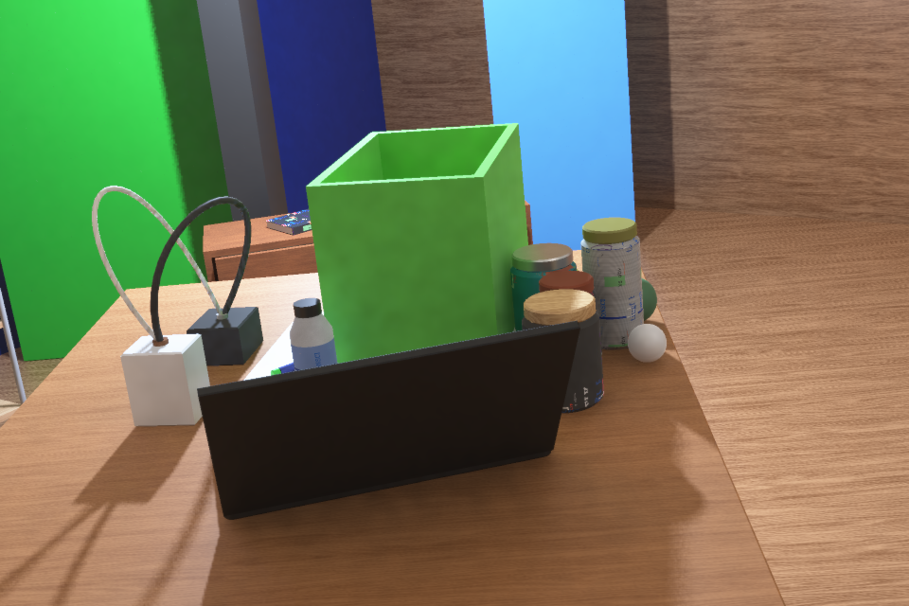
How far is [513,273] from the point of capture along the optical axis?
4.545 ft

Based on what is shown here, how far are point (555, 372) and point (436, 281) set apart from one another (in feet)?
1.121

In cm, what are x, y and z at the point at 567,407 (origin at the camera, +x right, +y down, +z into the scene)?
(11.5, 10.6, 119.7)

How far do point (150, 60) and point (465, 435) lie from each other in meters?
2.702

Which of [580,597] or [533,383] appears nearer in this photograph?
[580,597]

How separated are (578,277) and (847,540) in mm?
1300

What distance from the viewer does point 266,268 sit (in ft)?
9.144

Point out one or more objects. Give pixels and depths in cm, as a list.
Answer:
- bottle [311,336]: 127.3 cm
- jar [614,276]: 131.6 cm

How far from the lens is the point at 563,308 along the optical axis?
117.7 cm

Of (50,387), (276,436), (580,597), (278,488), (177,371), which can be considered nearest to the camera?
(580,597)

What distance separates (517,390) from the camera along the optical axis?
39.85 inches

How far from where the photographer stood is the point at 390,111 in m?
5.388

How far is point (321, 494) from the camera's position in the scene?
106.4cm

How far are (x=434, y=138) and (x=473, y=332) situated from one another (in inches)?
13.53

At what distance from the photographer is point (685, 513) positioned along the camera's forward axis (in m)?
0.992

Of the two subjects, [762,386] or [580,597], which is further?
[762,386]

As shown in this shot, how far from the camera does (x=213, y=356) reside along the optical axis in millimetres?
1428

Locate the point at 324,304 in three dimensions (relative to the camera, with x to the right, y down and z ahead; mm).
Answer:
(-149, 2, 1353)
